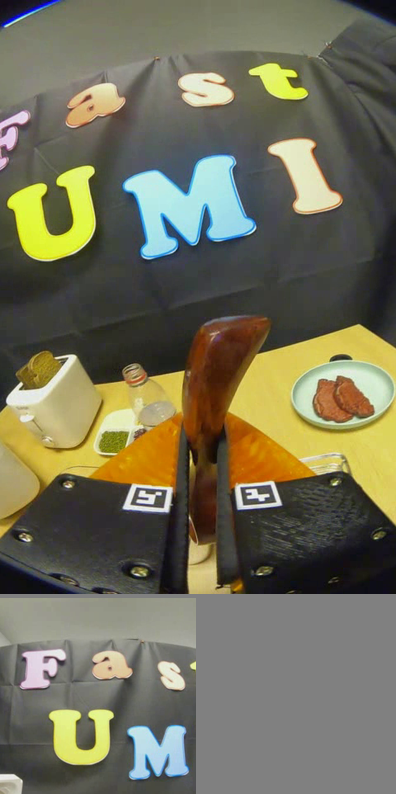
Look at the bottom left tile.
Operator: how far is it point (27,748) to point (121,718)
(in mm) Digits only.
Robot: 558
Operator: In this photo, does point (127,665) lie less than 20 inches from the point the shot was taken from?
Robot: nope
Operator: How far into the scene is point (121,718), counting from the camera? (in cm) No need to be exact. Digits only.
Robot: 106
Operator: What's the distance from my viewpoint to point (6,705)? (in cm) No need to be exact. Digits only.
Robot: 105
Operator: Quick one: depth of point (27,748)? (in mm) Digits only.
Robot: 922
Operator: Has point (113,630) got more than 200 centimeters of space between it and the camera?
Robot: yep
